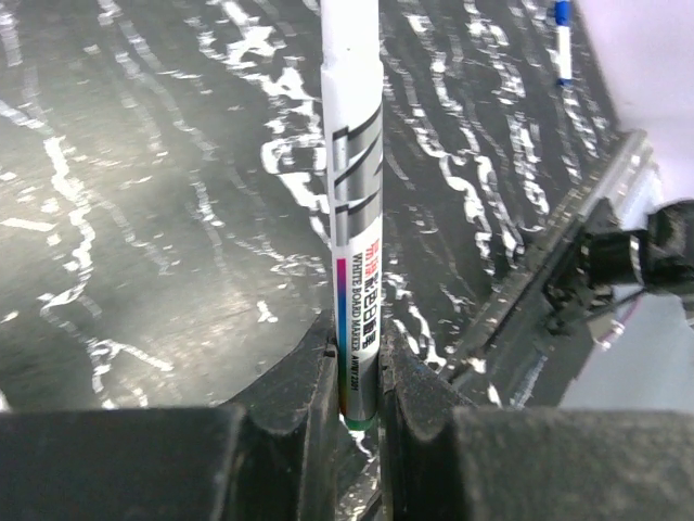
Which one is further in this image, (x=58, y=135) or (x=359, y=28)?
(x=58, y=135)

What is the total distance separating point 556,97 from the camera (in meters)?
0.536

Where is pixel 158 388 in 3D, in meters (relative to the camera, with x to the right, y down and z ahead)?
(-0.096, 0.066, 0.243)

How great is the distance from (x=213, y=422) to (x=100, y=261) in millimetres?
225

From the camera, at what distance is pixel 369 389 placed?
11.2cm

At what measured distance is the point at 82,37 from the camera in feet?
0.780

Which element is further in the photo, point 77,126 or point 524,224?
point 524,224

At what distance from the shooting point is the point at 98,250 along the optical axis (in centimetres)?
23.2

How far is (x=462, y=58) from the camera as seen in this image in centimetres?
43.1

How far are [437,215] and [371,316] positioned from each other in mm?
299

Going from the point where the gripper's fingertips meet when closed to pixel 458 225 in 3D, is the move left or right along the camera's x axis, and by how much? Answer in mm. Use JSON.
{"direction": "right", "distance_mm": 93}

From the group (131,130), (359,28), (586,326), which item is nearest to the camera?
(359,28)

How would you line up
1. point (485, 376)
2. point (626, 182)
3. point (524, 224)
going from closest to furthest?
point (485, 376), point (524, 224), point (626, 182)

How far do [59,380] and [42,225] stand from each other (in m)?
0.072

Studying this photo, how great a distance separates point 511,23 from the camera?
0.490 meters

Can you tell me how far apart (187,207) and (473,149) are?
27.3cm

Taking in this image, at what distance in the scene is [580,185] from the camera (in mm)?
552

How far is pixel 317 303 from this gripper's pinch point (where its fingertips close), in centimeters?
16.0

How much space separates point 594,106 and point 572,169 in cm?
12.4

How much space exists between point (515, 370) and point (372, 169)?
40.7 centimetres

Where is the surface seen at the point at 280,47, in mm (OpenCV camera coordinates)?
(-43, -140, 309)

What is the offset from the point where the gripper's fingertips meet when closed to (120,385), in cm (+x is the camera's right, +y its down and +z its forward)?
(-11.4, 4.2, 8.4)

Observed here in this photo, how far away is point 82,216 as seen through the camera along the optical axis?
0.230m

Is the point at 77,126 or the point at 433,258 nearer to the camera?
the point at 77,126

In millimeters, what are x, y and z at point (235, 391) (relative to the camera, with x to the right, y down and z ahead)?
(-63, 74, 268)

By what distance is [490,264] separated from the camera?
0.426 m

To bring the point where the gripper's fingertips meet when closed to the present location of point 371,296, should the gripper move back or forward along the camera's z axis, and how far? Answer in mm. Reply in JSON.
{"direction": "back", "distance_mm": 51}
